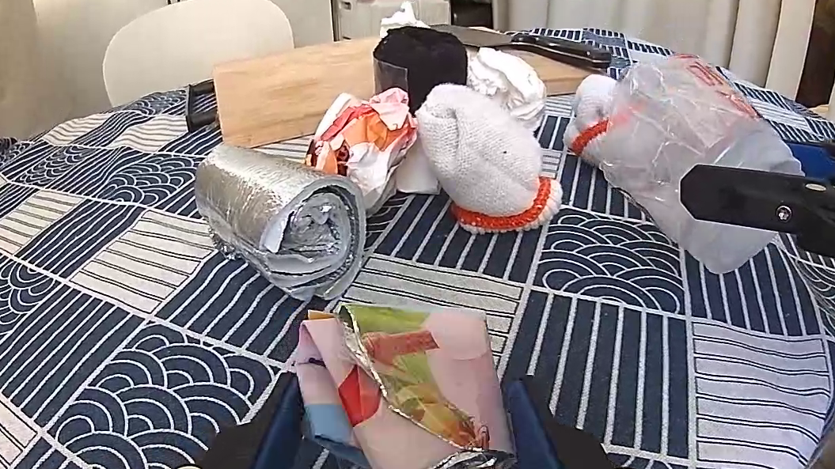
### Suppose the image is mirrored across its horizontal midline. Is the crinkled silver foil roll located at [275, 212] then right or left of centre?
Left.

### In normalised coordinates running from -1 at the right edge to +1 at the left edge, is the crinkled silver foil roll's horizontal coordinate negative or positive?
Positive.

